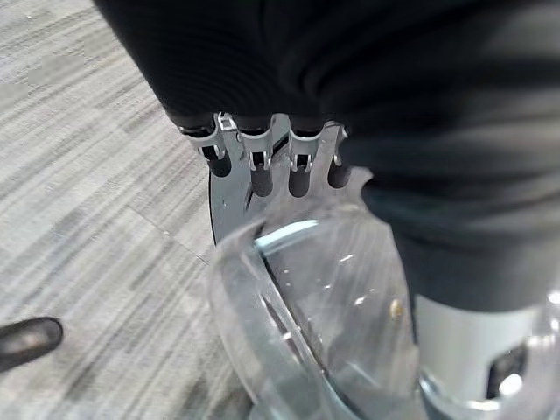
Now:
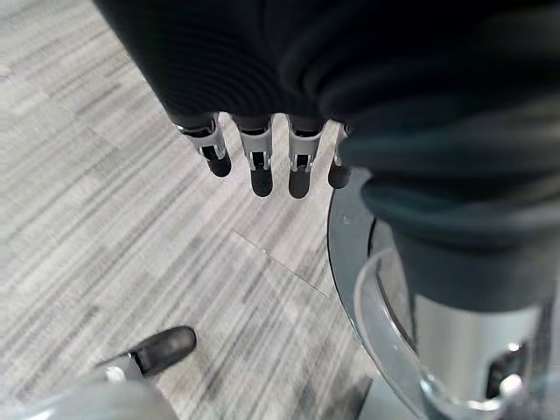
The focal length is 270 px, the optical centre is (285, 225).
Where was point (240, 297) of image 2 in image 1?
[128, 283]
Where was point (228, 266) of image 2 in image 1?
[117, 247]
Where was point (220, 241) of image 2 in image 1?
[110, 217]
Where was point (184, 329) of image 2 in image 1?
[45, 321]
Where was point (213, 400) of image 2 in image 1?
[79, 398]
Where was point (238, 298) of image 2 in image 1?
[126, 284]
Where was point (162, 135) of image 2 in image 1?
[43, 83]
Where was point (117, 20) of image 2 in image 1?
on the gripper
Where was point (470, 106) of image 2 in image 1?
on the gripper
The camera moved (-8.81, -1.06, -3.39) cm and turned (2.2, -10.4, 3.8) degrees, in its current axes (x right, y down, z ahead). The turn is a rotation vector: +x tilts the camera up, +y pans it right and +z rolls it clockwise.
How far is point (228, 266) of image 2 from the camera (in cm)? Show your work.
Match in image 1: (117, 247)
Lens distortion: small
Corrected for the turn = (117, 247) rotated by (-2.2, 10.4, -3.8) degrees = (180, 264)
Disparity in x = 180 − 228 = -48 px
Pixels from centre = 180 − 285 = -105 px
Depth = (focal length × move right − pixels from centre × move ahead) ÷ disparity = (270 × (-8.81) − (-105) × (-3.39)) ÷ (-48) = (-2378.7 − 355.95) ÷ (-48) = -2734.65 ÷ (-48) = 57.0 cm
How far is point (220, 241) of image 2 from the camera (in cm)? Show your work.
Match in image 1: (110, 217)
Lens distortion: small
Corrected for the turn = (110, 217) rotated by (-2.2, 10.4, -3.8) degrees = (173, 237)
Disparity in x = 173 − 220 = -47 px
Pixels from centre = 173 − 285 = -112 px
Depth = (focal length × move right − pixels from centre × move ahead) ÷ disparity = (270 × (-8.81) − (-112) × (-3.39)) ÷ (-47) = (-2378.7 − 379.68) ÷ (-47) = -2758.38 ÷ (-47) = 58.7 cm
